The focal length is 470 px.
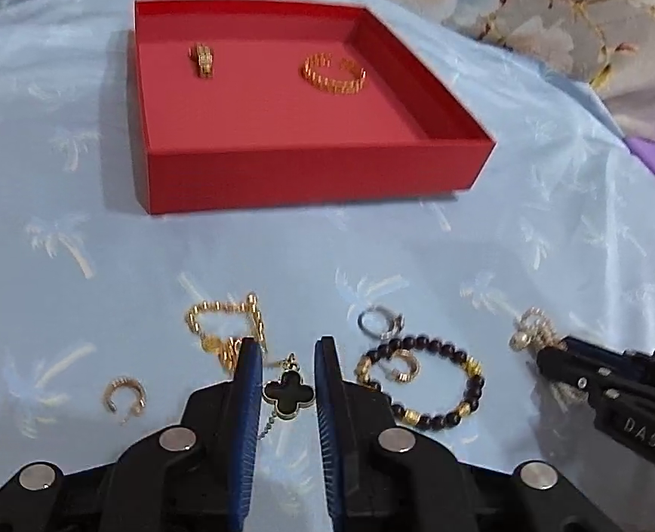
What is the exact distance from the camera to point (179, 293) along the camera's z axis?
0.226 m

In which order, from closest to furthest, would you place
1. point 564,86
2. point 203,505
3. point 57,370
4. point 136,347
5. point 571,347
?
point 203,505
point 57,370
point 136,347
point 571,347
point 564,86

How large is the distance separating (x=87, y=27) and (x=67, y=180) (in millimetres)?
219

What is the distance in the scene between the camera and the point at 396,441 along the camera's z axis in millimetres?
79

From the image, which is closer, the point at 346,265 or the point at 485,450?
the point at 485,450

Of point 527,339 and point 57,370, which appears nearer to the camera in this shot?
point 57,370

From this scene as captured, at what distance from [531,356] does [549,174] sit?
26.0 centimetres

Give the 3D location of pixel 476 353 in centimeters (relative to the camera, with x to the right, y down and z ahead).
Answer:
(8.6, 5.1, 25.6)

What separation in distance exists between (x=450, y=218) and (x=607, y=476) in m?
0.215

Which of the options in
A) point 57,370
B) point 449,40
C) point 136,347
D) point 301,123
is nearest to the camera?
point 57,370

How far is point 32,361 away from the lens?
174 millimetres

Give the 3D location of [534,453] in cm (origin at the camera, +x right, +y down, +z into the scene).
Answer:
(11.2, 10.1, 21.7)

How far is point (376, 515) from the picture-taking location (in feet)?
0.217

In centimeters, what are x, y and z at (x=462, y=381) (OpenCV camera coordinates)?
(7.3, 6.3, 23.9)

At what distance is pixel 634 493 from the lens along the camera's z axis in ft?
0.688

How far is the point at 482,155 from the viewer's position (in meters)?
0.319

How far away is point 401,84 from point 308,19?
122 mm

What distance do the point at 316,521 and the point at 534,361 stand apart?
0.548 feet

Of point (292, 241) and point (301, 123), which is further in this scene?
point (301, 123)

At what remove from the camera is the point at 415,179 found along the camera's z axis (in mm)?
315

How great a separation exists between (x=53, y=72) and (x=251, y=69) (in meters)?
0.180

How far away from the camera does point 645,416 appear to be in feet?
0.523

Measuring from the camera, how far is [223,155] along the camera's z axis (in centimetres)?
23.9
